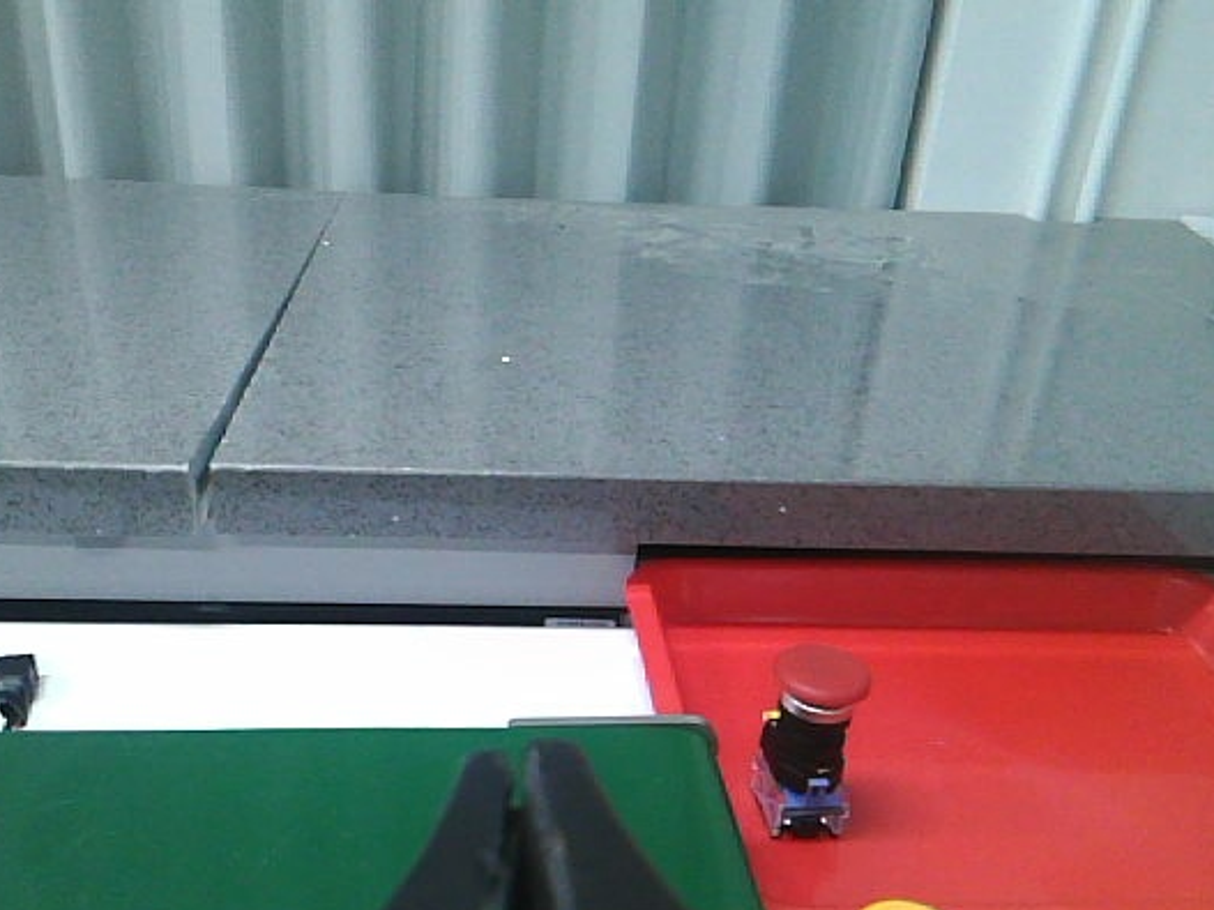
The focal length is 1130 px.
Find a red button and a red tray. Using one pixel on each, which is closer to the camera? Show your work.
Red button: at (825, 678), depth ≈ 45.2 cm
Red tray: at (1051, 777), depth ≈ 51.9 cm
Comparison: 45.2 < 51.9
Closer: red button
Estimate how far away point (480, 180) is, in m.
1.105
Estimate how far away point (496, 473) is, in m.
0.565
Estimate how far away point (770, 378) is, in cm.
69.7
